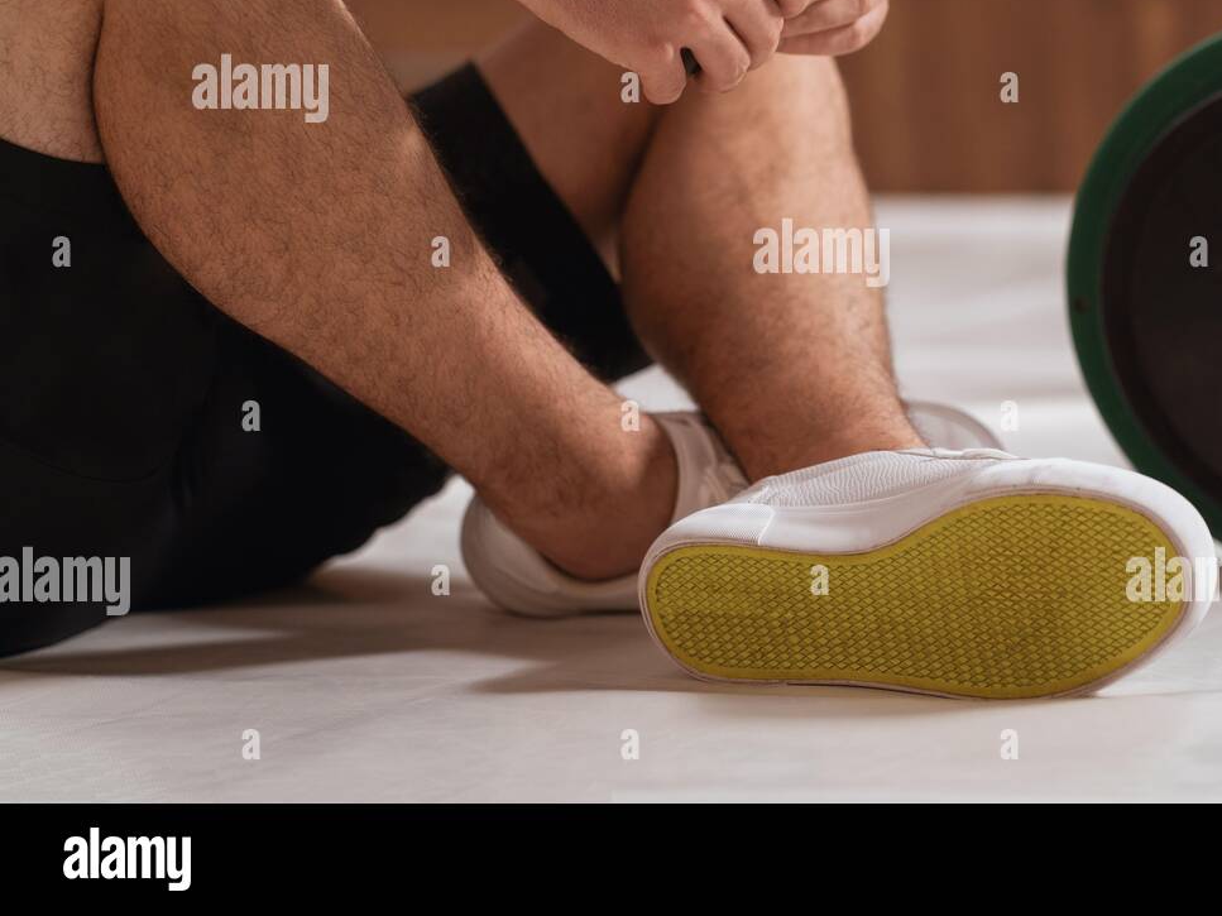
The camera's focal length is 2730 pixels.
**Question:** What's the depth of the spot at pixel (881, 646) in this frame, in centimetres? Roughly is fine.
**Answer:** Roughly 127 cm.

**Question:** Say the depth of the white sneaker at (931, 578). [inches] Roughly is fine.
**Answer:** Roughly 49 in.

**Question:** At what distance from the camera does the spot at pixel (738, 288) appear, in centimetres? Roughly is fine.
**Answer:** Roughly 143 cm.

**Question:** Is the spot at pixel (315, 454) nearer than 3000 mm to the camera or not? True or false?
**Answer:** True.

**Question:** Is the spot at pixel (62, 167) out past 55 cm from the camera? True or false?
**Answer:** True.

